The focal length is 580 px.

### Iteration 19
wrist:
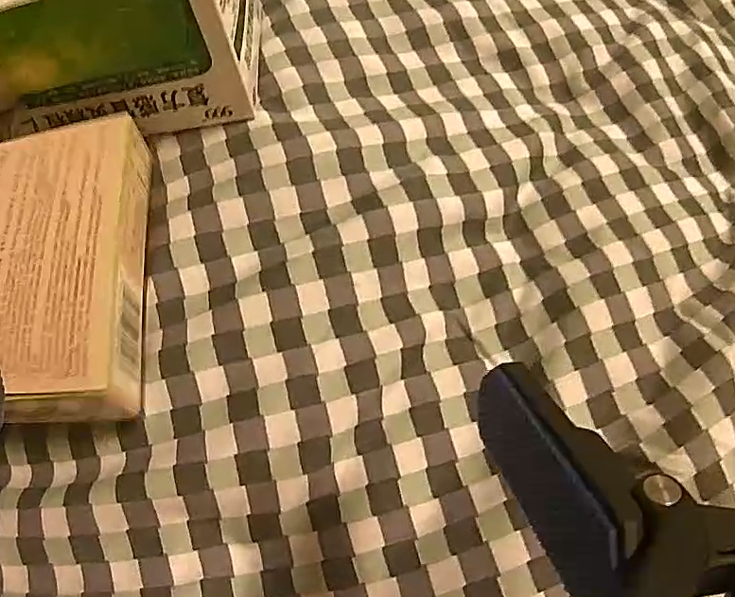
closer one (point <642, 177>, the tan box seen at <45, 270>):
tan box seen at <45, 270>
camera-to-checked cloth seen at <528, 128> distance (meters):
0.228
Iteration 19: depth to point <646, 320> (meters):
0.185
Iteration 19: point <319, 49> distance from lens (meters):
0.229

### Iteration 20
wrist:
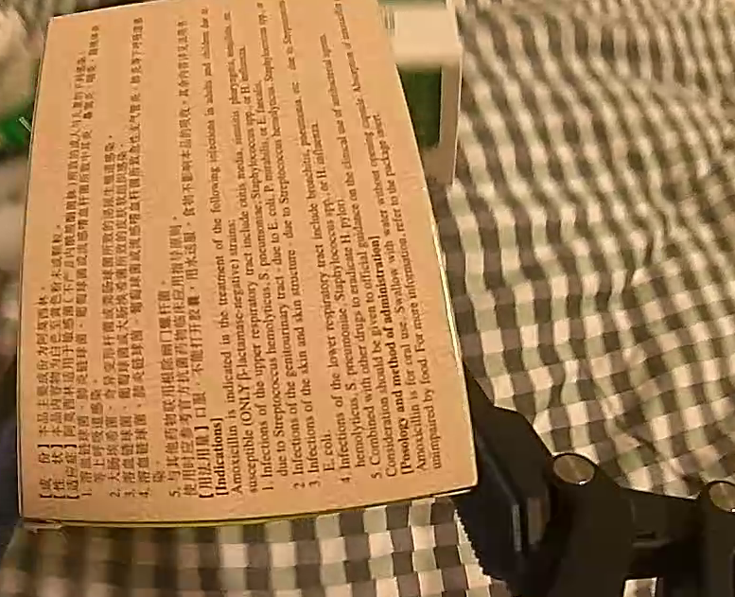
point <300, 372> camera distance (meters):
0.086
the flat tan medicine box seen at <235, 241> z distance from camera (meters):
0.088
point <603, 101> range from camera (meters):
0.306
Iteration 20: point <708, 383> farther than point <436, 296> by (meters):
0.147

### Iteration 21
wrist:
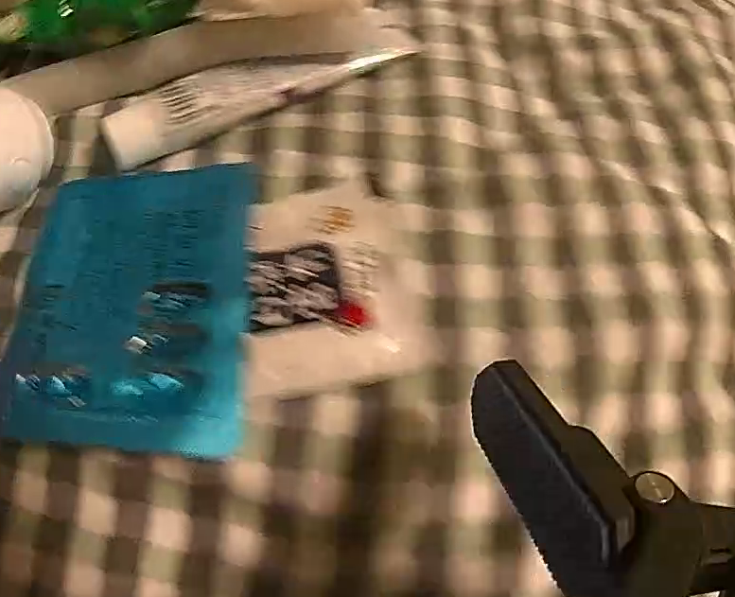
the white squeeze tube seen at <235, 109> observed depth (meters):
0.178
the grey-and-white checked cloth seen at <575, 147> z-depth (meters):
0.181
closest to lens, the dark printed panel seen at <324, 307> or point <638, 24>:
dark printed panel seen at <324, 307>
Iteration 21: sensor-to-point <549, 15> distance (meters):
0.212
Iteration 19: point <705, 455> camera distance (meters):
0.148

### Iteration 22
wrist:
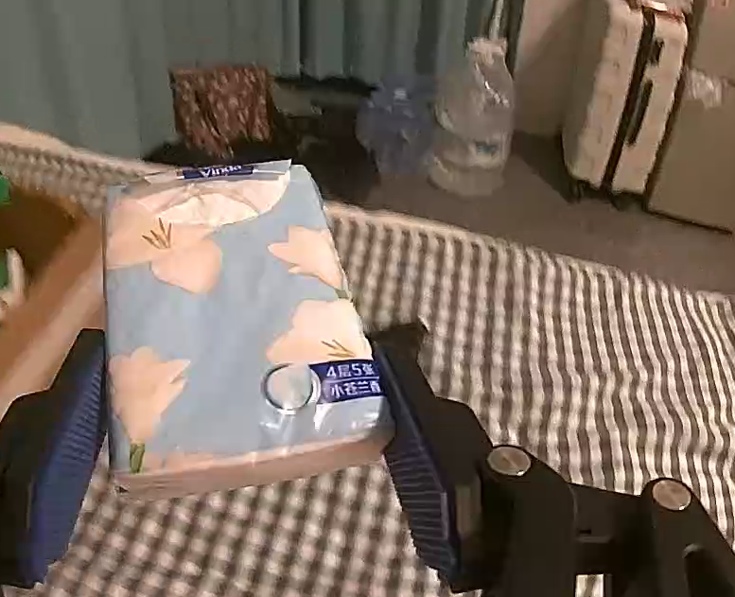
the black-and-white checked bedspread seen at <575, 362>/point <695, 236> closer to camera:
black-and-white checked bedspread seen at <575, 362>
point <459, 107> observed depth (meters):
1.557
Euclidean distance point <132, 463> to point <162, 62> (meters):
1.510
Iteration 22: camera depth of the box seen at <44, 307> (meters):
0.346
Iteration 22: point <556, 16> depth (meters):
1.763
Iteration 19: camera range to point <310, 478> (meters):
0.168
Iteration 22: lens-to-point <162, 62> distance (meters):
1.367
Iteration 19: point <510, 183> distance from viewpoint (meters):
0.216
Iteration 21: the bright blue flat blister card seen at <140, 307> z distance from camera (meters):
0.144
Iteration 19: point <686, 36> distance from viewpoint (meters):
0.241
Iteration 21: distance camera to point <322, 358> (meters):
0.148
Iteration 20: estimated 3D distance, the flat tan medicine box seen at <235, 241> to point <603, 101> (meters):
0.288
